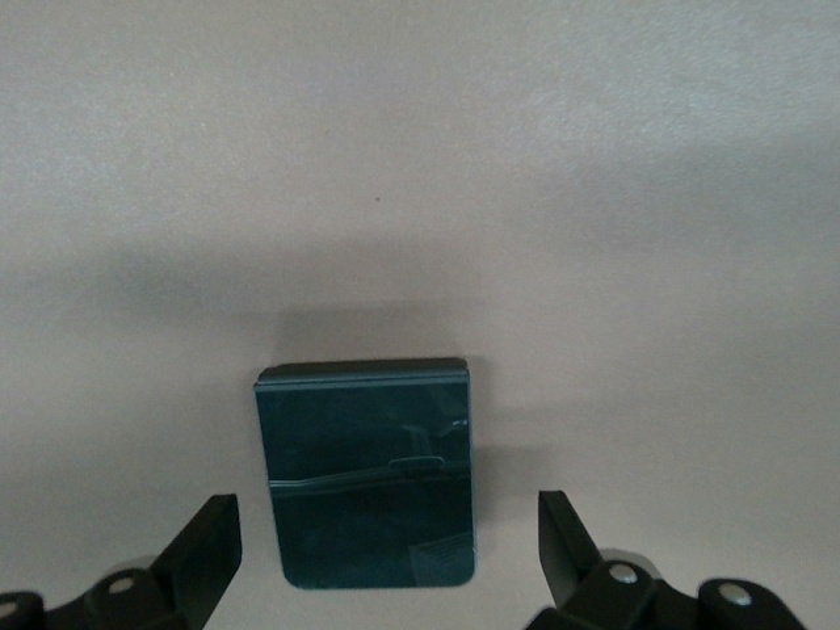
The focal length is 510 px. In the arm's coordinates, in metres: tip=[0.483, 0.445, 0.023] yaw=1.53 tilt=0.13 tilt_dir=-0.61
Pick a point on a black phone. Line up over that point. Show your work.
Black phone: pixel (365, 474)
Spot straight below the gripper: (392, 489)
Error right in the picture ≈ -0.008 m
Error up in the picture ≈ 0.006 m
Picture right, in the arm's axes = (cos(yaw), sin(yaw)) = (cos(1.53), sin(1.53)) = (0.041, 0.999)
Picture up, in the arm's axes = (-sin(yaw), cos(yaw)) = (-0.999, 0.041)
Move = error right * picture right + error up * picture up = -0.008 * (0.041, 0.999) + 0.006 * (-0.999, 0.041) = (-0.006, -0.008) m
New position = tip + move = (0.483, 0.445) + (-0.006, -0.008) = (0.477, 0.437) m
Distance to move = sqrt((-0.006)^2 + (-0.008)^2) = 0.010 m
Lined up before moving (within 0.02 m)? 0.010 < 0.02, so yes
